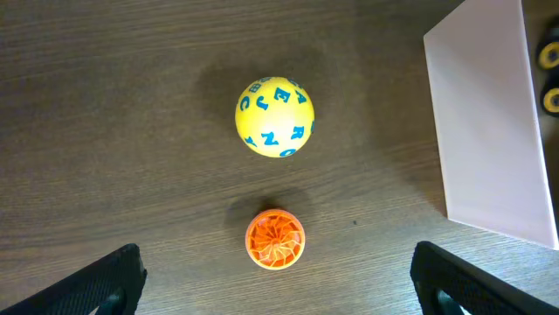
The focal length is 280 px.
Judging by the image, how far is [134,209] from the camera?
266 mm

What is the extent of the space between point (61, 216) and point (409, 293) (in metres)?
0.339

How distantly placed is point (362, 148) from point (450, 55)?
11.1 cm

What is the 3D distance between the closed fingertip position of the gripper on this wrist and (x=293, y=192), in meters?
0.178

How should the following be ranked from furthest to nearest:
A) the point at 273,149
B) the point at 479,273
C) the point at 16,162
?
the point at 16,162 > the point at 273,149 > the point at 479,273

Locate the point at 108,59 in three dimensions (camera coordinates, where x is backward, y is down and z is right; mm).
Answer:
(-271, -95, -166)

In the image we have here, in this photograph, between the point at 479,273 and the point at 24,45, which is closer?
the point at 479,273

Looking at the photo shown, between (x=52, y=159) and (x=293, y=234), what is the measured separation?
236mm

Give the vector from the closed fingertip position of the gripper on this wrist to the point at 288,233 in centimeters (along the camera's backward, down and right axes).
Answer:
(-14.8, 3.0, 0.8)

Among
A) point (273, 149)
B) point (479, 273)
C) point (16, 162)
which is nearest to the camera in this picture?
point (479, 273)

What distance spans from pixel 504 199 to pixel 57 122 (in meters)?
0.387

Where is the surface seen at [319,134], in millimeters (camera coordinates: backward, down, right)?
(-276, -23, 37)

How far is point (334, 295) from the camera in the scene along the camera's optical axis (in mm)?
270

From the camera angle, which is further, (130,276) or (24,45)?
(24,45)

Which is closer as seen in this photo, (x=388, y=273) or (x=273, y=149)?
(x=273, y=149)

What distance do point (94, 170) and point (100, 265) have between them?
0.755ft

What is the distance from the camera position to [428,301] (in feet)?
0.282

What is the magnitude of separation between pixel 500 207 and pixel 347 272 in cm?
13.8

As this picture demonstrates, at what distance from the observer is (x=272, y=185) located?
0.892 feet

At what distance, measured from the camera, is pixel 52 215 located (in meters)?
0.263

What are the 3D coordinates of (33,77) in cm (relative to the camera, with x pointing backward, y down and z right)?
(-26.8, -7.7, -23.6)

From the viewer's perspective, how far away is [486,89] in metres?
0.213

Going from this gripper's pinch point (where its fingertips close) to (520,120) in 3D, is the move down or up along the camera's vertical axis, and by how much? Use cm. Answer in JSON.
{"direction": "up", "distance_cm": 5.9}

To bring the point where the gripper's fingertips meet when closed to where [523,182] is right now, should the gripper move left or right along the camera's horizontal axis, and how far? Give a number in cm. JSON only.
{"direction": "right", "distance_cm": 16.5}

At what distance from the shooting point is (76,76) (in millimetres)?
270

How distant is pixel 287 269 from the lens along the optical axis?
269 millimetres

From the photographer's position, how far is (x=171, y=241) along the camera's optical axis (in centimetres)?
26.6
